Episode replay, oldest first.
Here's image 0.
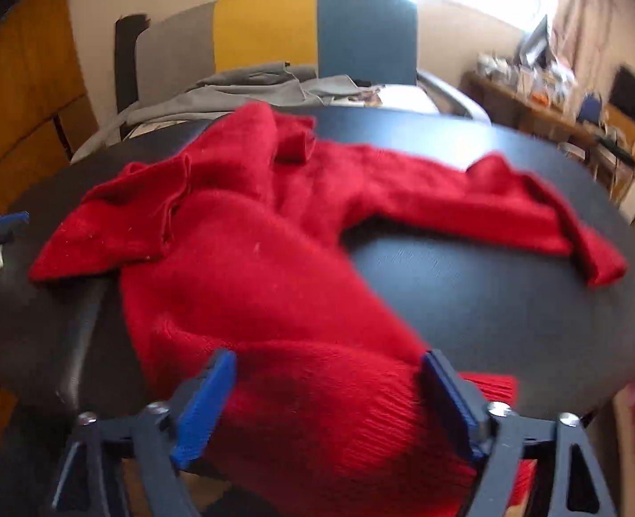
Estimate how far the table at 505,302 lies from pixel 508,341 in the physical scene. Taking depth into account, pixel 508,341 and the table at 505,302 are 0.037 m apart.
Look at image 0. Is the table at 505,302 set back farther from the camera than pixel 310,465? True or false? True.
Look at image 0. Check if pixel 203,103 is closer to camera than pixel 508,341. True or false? False.
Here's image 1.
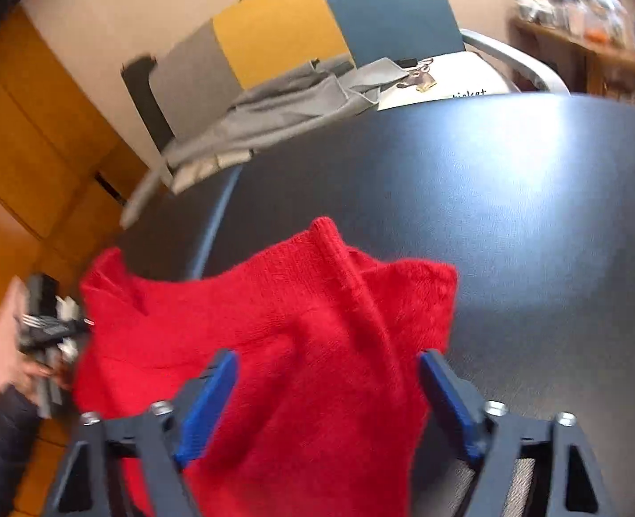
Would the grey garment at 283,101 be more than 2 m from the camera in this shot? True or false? False.
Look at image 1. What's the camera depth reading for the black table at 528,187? The distance between the lens and the black table at 528,187 is 0.204 m.
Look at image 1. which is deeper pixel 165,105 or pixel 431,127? Given pixel 165,105 and pixel 431,127, the farther one from the lens is pixel 165,105.
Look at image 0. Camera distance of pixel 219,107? Along the camera's viewing axis, pixel 219,107 is 0.719 m out.
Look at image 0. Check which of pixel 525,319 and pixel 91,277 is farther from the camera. Between pixel 525,319 and pixel 91,277, the greater distance from the camera belongs to pixel 91,277.
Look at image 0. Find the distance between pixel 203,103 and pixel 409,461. Straight-line distance, pixel 203,103 to pixel 409,461: 0.955 m.
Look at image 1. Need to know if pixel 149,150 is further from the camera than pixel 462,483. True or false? True.
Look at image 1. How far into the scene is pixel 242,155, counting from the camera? As far as I can tell, pixel 242,155 is 0.719 m from the camera.
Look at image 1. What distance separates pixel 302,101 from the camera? The distance between the lens and pixel 302,101 is 0.694 m.
